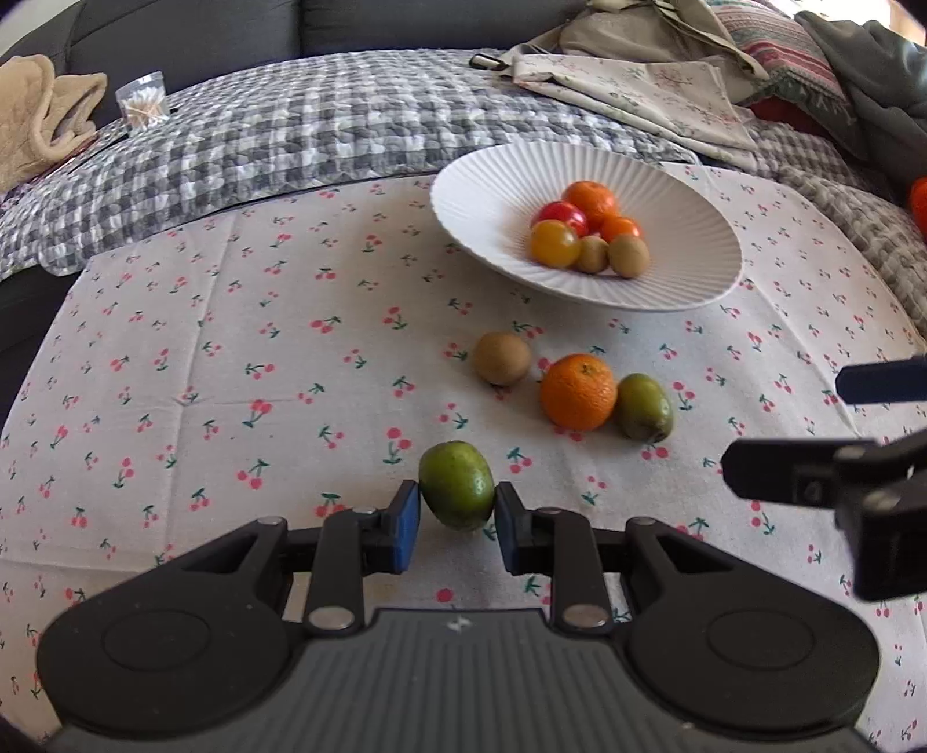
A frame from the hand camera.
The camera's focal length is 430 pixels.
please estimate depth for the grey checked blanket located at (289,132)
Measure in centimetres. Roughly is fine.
33

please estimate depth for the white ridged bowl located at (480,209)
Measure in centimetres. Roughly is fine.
28

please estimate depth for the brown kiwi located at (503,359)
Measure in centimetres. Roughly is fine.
21

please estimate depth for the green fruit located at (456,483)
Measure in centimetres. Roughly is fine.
15

